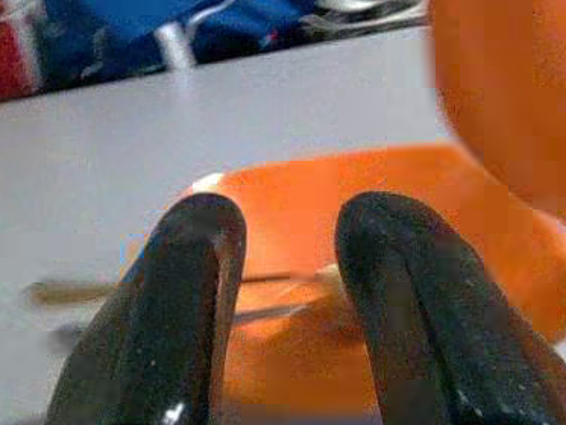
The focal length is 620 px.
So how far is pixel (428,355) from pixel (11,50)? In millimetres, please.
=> Roughly 859 millimetres.
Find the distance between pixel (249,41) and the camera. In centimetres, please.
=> Roughly 82.2 centimetres.
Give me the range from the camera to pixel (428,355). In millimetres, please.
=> Roughly 68 millimetres.
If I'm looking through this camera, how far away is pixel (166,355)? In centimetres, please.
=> Roughly 6.3 centimetres.
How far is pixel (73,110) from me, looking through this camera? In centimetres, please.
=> Roughly 72.3 centimetres.
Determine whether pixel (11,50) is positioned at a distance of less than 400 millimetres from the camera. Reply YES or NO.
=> NO.
